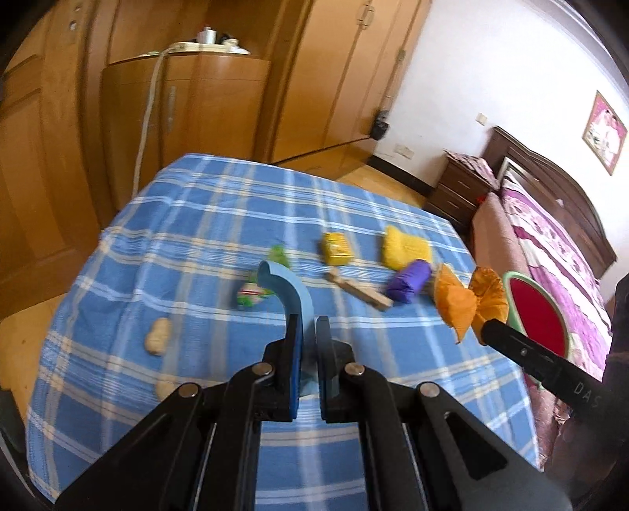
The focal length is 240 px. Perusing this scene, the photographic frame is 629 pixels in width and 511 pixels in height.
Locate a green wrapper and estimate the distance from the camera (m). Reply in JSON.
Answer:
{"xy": [252, 295], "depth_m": 0.200}

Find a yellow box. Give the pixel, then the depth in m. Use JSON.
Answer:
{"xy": [336, 249], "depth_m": 0.272}

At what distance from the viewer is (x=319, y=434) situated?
0.146 metres

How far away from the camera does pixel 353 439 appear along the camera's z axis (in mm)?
147

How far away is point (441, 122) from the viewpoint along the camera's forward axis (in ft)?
5.363

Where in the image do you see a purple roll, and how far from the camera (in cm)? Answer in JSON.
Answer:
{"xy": [409, 281], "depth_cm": 25.0}

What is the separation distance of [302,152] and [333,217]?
2.624ft

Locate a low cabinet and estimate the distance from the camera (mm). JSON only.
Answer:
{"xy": [189, 118], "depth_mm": 564}

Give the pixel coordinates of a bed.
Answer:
(550, 244)

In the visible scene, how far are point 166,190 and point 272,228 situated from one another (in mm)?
166

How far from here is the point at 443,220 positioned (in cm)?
47.8

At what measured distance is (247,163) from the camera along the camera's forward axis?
39.7 cm

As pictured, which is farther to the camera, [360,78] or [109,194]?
[360,78]

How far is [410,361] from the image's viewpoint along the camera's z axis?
21.0 centimetres

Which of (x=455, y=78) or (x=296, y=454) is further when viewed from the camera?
(x=455, y=78)

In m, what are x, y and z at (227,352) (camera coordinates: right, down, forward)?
(-0.067, 0.073, 0.173)

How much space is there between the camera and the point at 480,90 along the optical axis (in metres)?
1.272

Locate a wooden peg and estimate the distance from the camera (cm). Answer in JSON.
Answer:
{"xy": [360, 291], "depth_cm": 24.8}

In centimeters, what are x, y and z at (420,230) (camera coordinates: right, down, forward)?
(19.5, -5.2, 40.1)

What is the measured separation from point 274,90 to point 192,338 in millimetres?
808

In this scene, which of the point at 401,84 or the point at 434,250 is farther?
the point at 401,84

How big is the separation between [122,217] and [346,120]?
1285mm

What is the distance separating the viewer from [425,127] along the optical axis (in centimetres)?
173.9
